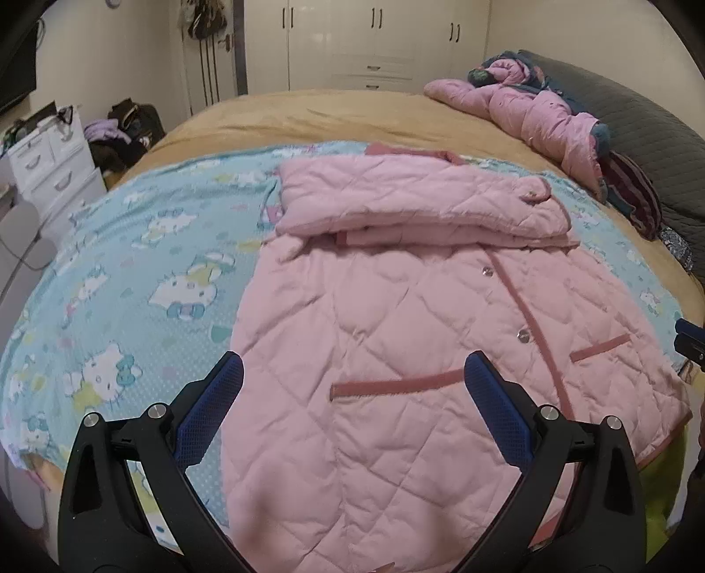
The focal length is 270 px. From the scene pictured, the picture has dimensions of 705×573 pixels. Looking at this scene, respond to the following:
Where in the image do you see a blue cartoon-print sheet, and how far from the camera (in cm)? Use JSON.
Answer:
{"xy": [132, 273], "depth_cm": 29.3}

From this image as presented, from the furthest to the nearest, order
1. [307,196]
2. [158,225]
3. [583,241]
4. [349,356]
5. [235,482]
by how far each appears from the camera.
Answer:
[583,241] > [158,225] > [307,196] > [349,356] > [235,482]

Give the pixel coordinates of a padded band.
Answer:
(414, 203)

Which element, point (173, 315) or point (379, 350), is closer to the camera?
point (379, 350)

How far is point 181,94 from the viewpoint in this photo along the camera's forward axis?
214.0cm

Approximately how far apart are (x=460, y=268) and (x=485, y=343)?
10.9 cm

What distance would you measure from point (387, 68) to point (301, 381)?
2.800m

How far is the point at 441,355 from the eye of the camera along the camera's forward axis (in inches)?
8.26

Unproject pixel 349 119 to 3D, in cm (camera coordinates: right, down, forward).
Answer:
(-0.7, -54.7, 80.8)

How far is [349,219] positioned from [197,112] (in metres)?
3.348

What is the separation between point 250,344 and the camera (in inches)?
8.21

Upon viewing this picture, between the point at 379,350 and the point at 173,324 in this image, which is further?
the point at 173,324

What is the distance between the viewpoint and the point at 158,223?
371 mm

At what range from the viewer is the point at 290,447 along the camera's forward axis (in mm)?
155

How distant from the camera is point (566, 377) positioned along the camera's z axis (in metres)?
0.195

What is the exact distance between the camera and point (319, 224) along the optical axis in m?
0.299

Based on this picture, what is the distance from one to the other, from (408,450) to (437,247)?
24.5 centimetres

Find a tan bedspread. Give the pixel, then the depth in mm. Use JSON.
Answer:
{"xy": [309, 115], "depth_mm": 866}

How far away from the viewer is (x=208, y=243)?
34.3 cm

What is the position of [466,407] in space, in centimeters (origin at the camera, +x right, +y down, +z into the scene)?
(8.6, 9.5, 17.4)

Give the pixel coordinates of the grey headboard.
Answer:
(652,132)
